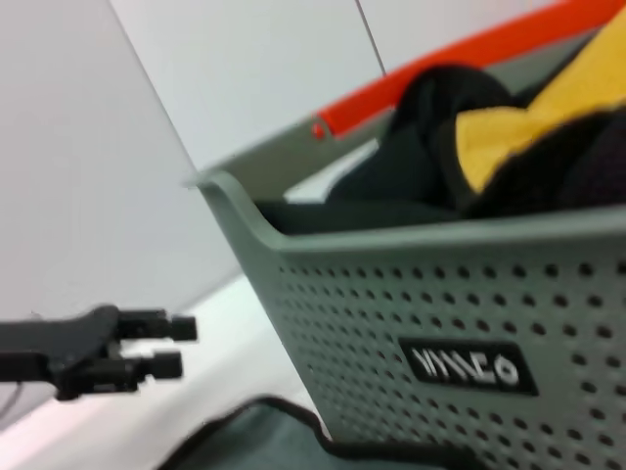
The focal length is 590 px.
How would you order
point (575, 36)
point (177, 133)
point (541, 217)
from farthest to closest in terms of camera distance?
1. point (177, 133)
2. point (575, 36)
3. point (541, 217)

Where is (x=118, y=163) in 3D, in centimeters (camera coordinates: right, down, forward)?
(-27.0, -9.9, 80.3)

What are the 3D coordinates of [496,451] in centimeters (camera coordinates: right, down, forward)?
(7.1, 8.7, 24.0)

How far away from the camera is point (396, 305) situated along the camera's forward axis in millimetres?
237

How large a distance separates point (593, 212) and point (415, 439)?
0.164 m

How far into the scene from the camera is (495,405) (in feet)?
0.742

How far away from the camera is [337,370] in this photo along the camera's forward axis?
307 millimetres

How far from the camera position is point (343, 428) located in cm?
34.1

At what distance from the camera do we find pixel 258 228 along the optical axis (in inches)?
10.89

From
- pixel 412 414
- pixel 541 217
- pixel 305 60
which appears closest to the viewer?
pixel 541 217

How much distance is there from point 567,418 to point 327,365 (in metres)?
0.138

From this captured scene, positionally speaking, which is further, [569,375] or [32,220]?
[32,220]

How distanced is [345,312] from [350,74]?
0.443 meters

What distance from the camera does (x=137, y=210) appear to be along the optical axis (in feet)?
2.679

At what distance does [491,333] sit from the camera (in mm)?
206

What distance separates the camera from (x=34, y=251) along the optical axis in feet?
2.425

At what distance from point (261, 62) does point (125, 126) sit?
0.738 ft

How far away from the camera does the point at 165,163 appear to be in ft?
2.760

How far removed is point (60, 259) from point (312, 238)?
600 millimetres

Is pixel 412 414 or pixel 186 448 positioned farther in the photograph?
pixel 186 448

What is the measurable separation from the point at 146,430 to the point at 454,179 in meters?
0.431

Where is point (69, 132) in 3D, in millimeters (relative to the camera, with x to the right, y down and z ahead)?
(-320, -133, 765)

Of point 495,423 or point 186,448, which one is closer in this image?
point 495,423
